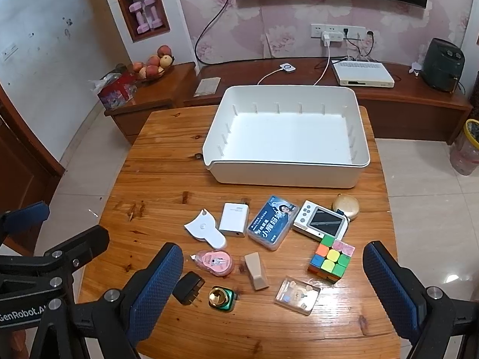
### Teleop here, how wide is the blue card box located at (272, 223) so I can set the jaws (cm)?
6.0

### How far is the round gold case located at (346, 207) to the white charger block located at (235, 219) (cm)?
20.0

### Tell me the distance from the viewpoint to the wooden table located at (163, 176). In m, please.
0.504

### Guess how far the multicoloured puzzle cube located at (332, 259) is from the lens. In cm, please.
32.3

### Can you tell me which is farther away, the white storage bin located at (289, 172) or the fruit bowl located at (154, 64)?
fruit bowl

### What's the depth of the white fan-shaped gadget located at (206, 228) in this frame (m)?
0.404

